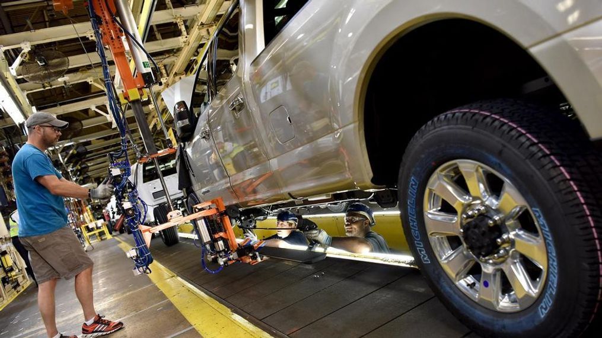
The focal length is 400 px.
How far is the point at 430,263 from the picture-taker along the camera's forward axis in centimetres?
159

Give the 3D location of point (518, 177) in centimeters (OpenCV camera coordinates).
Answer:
(64, 3, 119)

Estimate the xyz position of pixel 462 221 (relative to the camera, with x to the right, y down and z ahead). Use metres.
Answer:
(0.57, 0.18, 1.42)

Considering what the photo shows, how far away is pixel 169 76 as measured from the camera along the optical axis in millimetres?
9359

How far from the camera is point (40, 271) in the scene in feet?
9.81

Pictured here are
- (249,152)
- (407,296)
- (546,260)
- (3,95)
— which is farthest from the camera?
(3,95)

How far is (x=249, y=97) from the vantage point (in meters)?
2.50

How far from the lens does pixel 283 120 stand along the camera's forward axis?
2.21m

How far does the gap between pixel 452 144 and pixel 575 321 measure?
615 millimetres

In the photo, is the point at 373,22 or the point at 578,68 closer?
the point at 578,68

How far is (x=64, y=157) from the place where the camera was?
56.9ft

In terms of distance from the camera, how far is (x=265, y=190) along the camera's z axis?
278 centimetres

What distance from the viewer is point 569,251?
3.60 ft

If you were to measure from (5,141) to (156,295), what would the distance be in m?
11.9

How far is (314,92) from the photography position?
6.17 feet

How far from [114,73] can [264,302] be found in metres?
8.94

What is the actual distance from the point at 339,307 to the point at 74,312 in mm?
3264

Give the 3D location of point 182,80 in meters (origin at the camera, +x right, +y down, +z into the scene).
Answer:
(-1.23, -0.92, 4.18)

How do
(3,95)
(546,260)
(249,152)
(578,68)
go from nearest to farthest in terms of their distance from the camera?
(578,68)
(546,260)
(249,152)
(3,95)

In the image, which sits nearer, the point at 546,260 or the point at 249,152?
the point at 546,260

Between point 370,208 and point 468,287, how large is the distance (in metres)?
1.37

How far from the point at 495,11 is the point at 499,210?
618mm

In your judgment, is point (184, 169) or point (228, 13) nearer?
point (228, 13)
